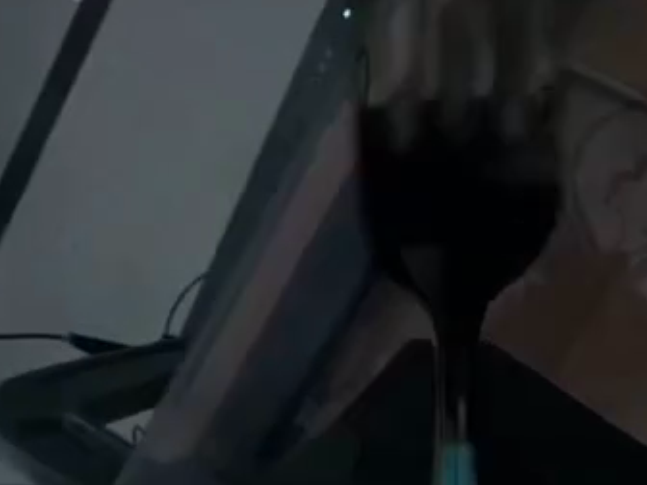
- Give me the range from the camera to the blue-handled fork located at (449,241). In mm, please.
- approximately 91 mm
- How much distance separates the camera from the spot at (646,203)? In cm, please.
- approximately 17.3 cm
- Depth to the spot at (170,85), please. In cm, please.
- approximately 127.8 cm
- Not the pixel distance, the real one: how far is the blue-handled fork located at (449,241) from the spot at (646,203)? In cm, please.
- approximately 11.2 cm
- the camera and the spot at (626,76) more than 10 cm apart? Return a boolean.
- true
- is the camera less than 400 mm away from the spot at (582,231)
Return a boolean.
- true
